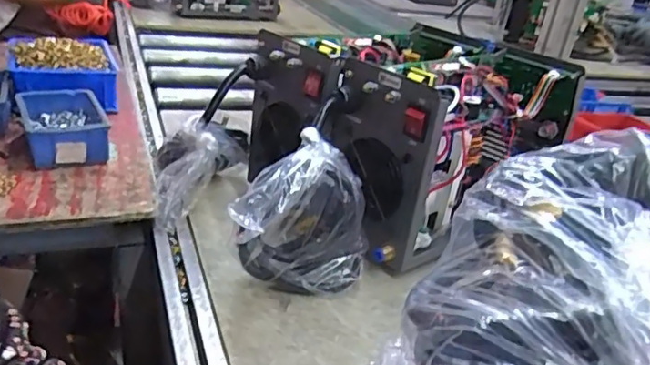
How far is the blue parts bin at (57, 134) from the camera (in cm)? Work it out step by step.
Opposite edges: (22, 126), (110, 126)
Real span ≈ 11.3 cm
Span in pixels = 110 - 22 = 88 px
Focal length ≈ 570 px
Distance = focal length × real span / span in pixels = 570 × 11.3 / 88 = 73.2 cm
